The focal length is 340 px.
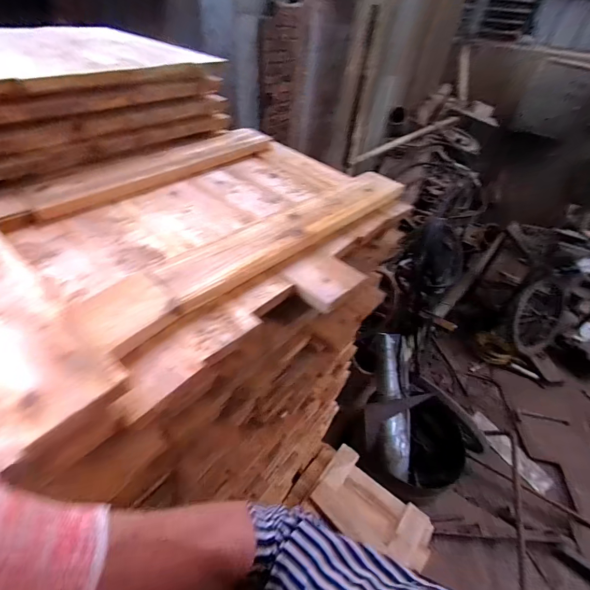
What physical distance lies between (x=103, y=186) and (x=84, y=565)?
536 mm

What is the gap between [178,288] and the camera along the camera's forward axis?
382mm

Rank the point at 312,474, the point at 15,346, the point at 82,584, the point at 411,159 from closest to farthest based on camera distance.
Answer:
1. the point at 82,584
2. the point at 15,346
3. the point at 312,474
4. the point at 411,159

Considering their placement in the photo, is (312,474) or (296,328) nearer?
(296,328)

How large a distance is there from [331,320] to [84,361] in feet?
1.123

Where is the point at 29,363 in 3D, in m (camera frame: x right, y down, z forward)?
(-0.218, 0.056, 0.279)

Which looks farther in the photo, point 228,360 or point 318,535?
point 228,360

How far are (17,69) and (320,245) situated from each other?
22.71 inches

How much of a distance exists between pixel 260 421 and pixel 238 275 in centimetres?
28.9

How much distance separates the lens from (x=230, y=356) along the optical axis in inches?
14.84

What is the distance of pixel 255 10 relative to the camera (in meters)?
2.057

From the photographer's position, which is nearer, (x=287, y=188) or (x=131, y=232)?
(x=131, y=232)

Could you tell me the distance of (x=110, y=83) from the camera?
58.6cm

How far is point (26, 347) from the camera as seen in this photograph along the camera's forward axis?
28.9 cm

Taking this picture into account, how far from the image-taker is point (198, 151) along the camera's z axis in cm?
68.1

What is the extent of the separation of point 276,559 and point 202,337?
204 mm

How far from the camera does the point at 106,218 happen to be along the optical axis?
501 mm

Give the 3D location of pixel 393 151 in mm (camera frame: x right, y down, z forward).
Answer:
(651, -950, 2245)

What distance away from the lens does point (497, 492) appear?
143.6cm

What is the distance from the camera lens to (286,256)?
0.470 meters

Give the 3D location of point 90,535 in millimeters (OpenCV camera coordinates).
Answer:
(-95, 112, 157)

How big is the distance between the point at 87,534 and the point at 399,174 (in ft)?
7.871

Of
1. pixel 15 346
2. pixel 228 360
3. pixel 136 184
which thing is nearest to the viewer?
pixel 15 346
